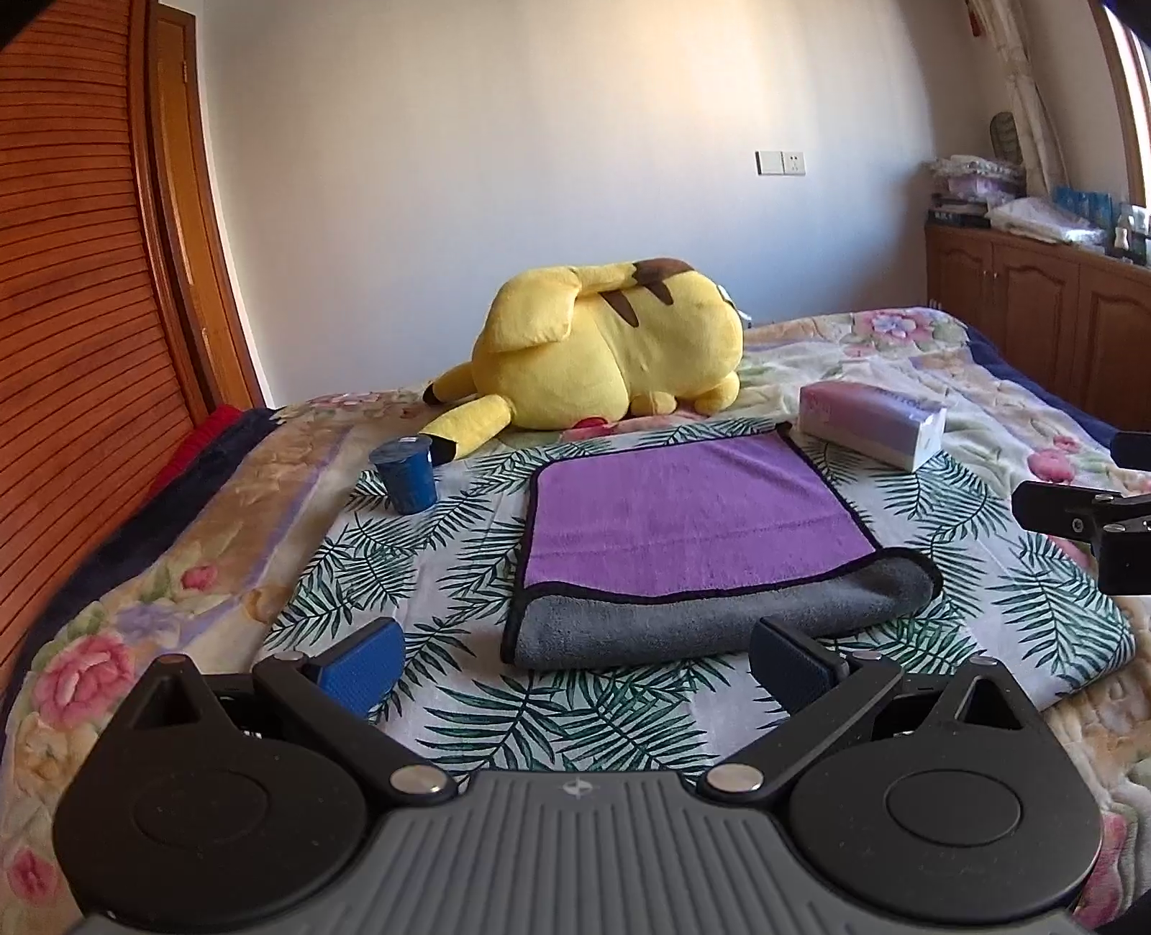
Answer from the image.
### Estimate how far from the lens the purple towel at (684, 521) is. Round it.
45 centimeters

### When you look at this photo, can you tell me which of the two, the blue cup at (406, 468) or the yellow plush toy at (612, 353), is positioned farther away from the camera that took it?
the yellow plush toy

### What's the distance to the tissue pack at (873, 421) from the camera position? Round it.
49 centimeters

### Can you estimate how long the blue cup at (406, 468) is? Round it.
8 centimeters

